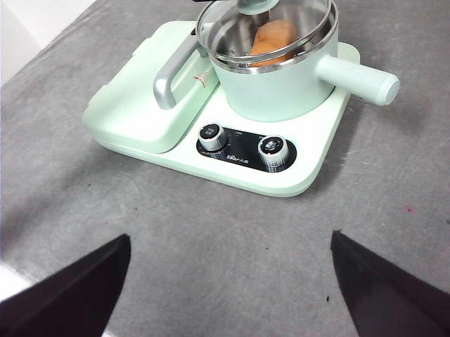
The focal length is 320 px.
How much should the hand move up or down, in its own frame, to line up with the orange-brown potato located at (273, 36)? 3.2 in up
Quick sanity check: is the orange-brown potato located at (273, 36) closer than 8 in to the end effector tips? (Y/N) N
